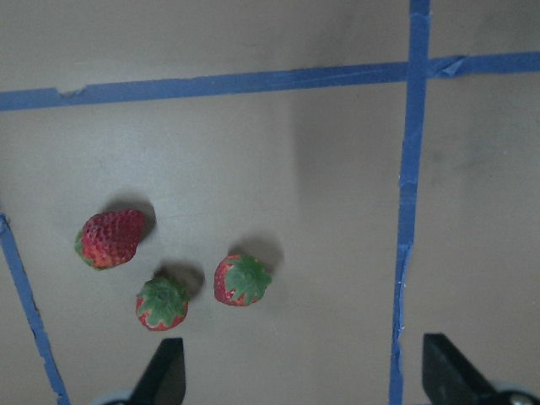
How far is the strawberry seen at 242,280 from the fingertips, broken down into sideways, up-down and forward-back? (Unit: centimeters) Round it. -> 3 centimetres to the left, 1 centimetre up, 6 centimetres forward
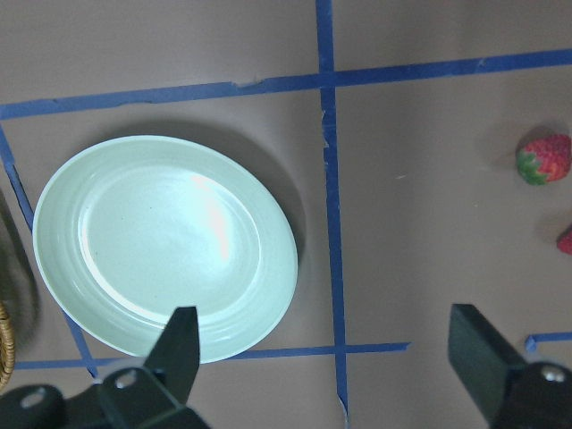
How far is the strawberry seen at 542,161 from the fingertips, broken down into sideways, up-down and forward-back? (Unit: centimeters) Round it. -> 15 centimetres to the right, 5 centimetres up, 13 centimetres forward
